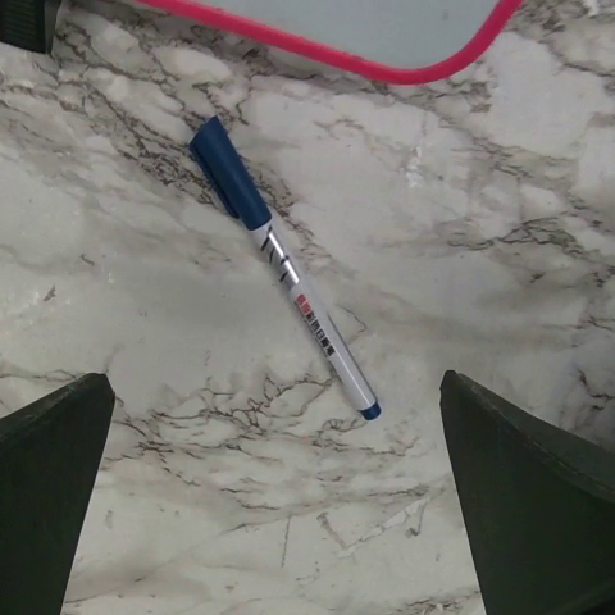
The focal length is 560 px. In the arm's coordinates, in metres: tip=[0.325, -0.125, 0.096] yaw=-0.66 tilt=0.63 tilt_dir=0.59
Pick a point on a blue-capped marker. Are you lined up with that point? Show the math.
Blue-capped marker: pixel (285, 267)
Spot straight below the gripper: (236, 307)
Error right in the image ≈ 0.018 m
Error up in the image ≈ 0.018 m
Image right, in the arm's axes = (cos(yaw), sin(yaw)) = (cos(-0.66), sin(-0.66)) = (0.790, -0.613)
Image up, in the arm's axes = (-sin(yaw), cos(yaw)) = (0.613, 0.790)
Move = error right × image right + error up × image up = 0.018 × (0.790, -0.613) + 0.018 × (0.613, 0.790) = (0.025, 0.003) m
New position = tip + move = (0.325, -0.125) + (0.025, 0.003) = (0.350, -0.122) m
Length of the move = √(0.025² + 0.003²) = 0.025 m
Lined up (within 0.02 m)? 0.025 ≥ 0.02, so no
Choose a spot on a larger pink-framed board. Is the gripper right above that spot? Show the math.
Larger pink-framed board: pixel (355, 39)
Spot straight below the gripper: (236, 307)
Error right in the image ≈ 0.031 m
Error up in the image ≈ 0.092 m
Image right, in the arm's axes = (cos(yaw), sin(yaw)) = (cos(-0.66), sin(-0.66)) = (0.790, -0.613)
Image up, in the arm's axes = (-sin(yaw), cos(yaw)) = (0.613, 0.790)
Move = error right × image right + error up × image up = 0.031 × (0.790, -0.613) + 0.092 × (0.613, 0.790) = (0.081, 0.054) m
New position = tip + move = (0.325, -0.125) + (0.081, 0.054) = (0.406, -0.071) m
Length of the move = √(0.081² + 0.054²) = 0.097 m
Lined up (within 0.02 m)? 0.097 ≥ 0.02, so no
